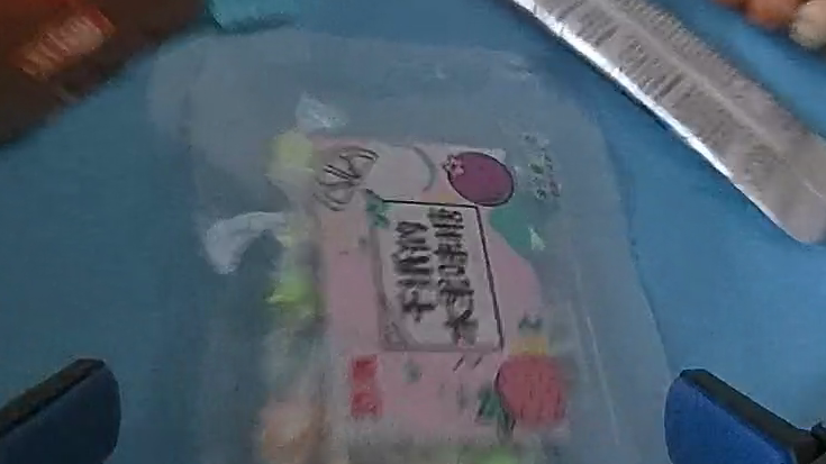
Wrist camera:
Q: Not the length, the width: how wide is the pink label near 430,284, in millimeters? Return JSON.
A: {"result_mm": 48}
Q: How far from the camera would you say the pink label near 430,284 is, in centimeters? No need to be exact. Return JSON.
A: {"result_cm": 18}
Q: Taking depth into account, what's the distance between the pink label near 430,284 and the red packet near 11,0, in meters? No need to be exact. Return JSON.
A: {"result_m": 0.14}
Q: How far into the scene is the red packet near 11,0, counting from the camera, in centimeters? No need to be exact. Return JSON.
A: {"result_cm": 22}
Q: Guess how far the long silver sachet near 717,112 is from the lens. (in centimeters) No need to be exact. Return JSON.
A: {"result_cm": 22}
